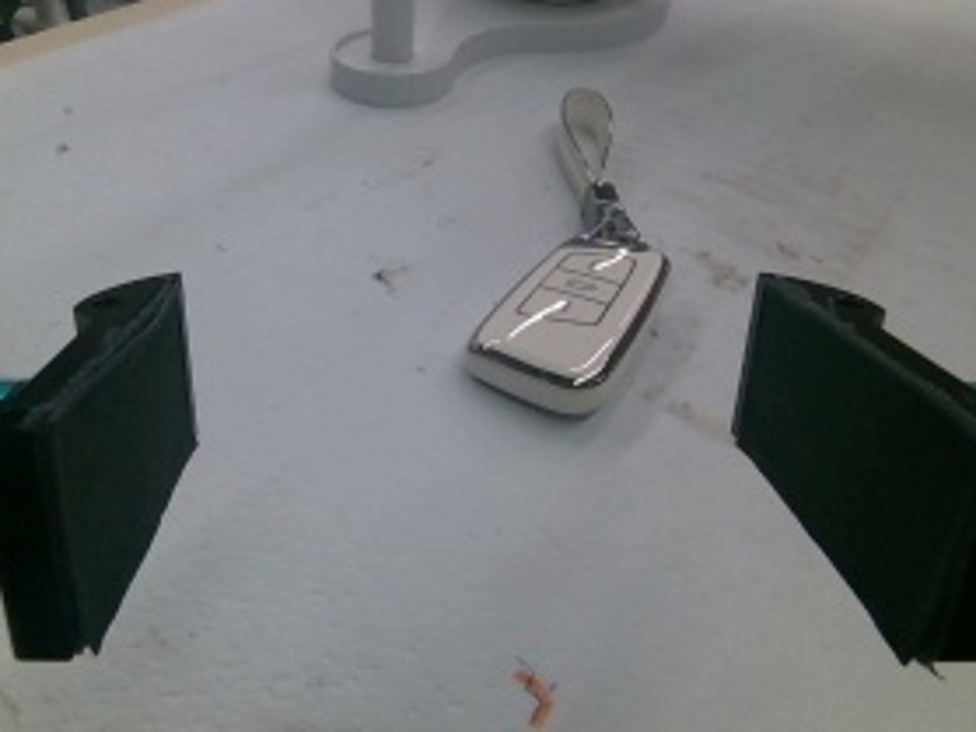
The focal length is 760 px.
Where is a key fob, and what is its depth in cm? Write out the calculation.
Position in the image: (554, 337)
Edge pixels: (513, 293), (635, 344)
Span in pixels = sqrt((635 - 513)**2 + (344 - 293)**2) = 132 px
True span ~ 3.7 cm
Distance = focal length * true span / span in pixels = 760 * 3.7 / 132 = 21.3 cm
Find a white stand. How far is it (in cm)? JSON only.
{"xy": [400, 61], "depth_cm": 34.8}
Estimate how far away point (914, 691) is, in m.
0.153
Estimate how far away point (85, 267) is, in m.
0.250
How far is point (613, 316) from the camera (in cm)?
20.9
